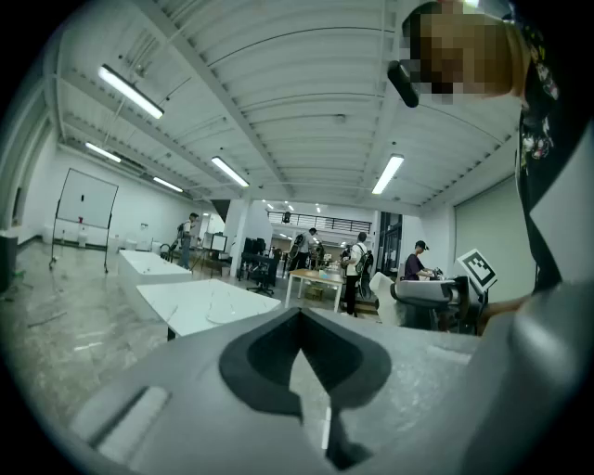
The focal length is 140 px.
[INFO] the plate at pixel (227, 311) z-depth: 0.67 m
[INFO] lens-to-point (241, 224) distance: 4.37 m
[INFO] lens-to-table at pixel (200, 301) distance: 0.68 m
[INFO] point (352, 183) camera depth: 3.04 m
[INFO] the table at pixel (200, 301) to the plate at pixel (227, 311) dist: 0.19 m
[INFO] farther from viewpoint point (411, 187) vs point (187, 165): point (187, 165)
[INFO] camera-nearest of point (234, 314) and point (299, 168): point (234, 314)
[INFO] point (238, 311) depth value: 0.71 m
